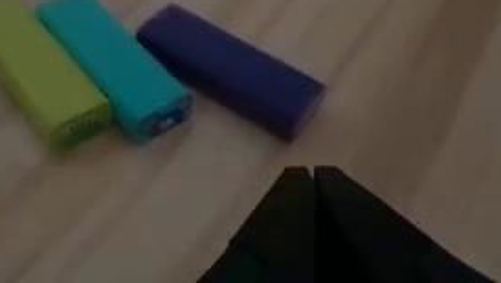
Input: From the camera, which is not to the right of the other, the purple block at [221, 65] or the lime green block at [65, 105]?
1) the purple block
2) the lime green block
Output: 2
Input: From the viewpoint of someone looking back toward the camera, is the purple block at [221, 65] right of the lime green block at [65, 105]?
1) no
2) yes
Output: 1
